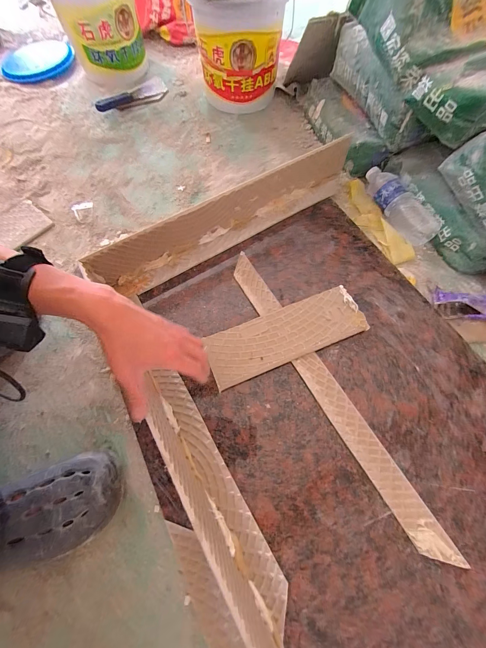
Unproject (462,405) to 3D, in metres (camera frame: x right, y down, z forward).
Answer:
(0.372, 0.138, 0.430)

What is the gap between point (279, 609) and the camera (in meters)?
0.331

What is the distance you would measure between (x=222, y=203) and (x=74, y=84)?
2.842 ft

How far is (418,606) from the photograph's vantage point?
1.101 feet

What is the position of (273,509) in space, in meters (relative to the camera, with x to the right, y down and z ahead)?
(0.045, 0.277, 0.379)

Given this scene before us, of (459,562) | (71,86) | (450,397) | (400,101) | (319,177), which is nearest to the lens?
(459,562)

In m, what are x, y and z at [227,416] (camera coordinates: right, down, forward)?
(-0.026, 0.158, 0.433)

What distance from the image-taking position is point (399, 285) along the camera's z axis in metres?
0.521

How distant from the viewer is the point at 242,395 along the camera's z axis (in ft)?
1.462

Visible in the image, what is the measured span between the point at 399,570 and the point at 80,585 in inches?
17.59

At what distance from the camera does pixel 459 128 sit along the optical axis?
0.438m

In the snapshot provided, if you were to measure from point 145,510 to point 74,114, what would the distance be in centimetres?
110.2

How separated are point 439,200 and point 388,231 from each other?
10.4 centimetres

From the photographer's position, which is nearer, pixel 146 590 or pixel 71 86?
pixel 146 590

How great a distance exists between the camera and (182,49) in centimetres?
93.7

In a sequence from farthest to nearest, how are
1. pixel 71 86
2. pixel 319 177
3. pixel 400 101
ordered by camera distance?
pixel 71 86 > pixel 319 177 > pixel 400 101

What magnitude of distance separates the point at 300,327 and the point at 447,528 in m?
0.361

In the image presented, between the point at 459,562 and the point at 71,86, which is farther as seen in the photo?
the point at 71,86

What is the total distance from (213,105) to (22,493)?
1.044m

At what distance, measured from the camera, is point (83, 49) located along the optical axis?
802 mm

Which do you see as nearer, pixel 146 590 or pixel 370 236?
pixel 146 590

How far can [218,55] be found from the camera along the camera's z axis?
2.205 ft

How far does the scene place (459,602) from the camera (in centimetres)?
33.4
